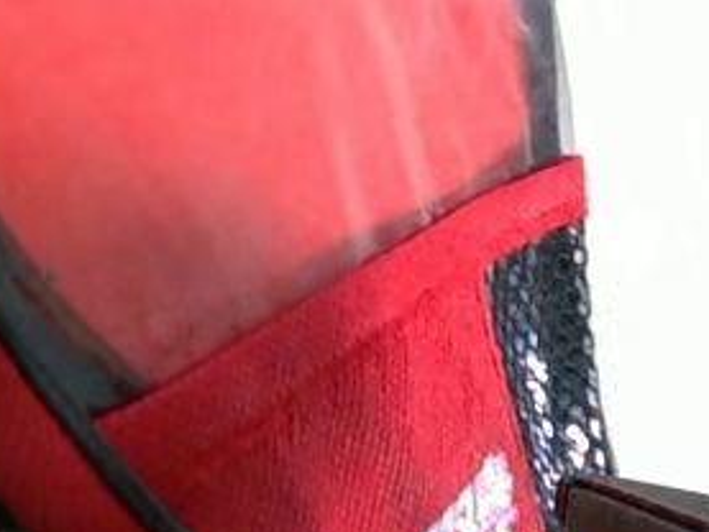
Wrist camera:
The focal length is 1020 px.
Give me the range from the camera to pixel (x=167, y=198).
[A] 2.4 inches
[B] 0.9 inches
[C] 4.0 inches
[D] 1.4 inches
C
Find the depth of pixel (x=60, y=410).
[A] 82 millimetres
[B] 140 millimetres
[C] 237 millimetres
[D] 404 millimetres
A
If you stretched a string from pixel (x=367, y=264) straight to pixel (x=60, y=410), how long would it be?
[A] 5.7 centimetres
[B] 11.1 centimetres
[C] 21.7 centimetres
A
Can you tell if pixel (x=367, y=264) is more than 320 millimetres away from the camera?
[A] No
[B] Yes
A
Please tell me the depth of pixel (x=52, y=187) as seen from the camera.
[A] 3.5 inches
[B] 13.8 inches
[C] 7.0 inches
A
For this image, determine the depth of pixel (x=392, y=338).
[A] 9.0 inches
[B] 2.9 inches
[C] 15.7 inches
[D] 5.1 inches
D
